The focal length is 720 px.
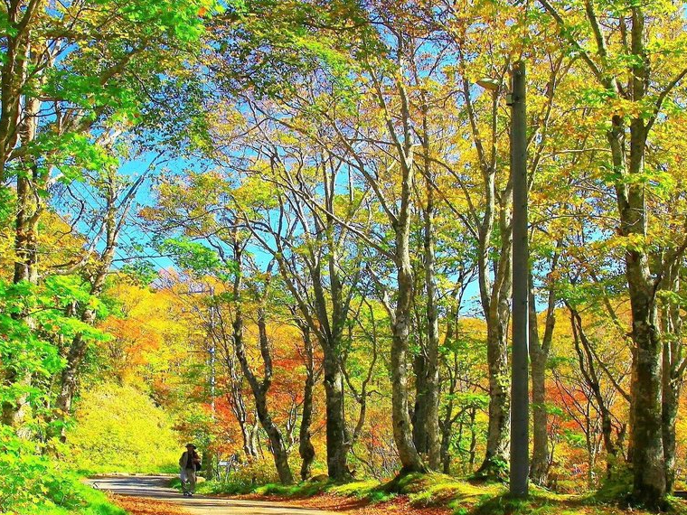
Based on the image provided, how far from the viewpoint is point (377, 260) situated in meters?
24.9

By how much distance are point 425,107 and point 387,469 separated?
3120 cm

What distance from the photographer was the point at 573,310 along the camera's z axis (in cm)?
2183

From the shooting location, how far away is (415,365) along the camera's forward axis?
25129mm

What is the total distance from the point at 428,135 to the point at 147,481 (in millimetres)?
22395

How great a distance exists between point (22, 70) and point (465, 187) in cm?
1245

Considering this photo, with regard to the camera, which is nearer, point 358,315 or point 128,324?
point 358,315

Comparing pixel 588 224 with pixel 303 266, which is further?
pixel 303 266

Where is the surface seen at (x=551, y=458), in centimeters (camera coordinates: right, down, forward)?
(927, 906, 3341)

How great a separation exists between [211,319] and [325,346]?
1027cm

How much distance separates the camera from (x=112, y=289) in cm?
1681

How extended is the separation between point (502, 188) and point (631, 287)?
7.45 metres

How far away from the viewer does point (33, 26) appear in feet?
26.3

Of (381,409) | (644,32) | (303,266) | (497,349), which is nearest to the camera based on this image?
(644,32)

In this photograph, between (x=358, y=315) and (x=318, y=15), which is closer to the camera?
(x=318, y=15)

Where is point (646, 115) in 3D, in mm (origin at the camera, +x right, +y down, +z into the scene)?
(4354, -2049, 11154)

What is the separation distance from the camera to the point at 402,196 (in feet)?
56.7

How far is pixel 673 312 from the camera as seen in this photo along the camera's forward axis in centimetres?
1976

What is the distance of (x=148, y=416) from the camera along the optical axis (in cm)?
4096

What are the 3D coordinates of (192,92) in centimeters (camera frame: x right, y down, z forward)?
(-238, -259, 1131)

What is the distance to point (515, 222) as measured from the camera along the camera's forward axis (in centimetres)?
1190

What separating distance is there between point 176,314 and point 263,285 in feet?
29.8

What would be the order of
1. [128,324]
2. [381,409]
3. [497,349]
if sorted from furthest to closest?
1. [381,409]
2. [128,324]
3. [497,349]
